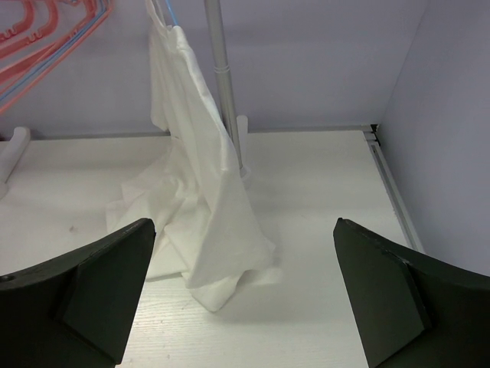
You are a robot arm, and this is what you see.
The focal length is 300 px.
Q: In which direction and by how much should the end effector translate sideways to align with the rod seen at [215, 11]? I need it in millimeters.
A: left by 36 mm
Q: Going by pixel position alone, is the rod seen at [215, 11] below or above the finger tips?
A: above
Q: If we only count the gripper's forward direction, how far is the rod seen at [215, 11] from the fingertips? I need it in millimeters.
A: 321 mm
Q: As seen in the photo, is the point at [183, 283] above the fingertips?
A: no
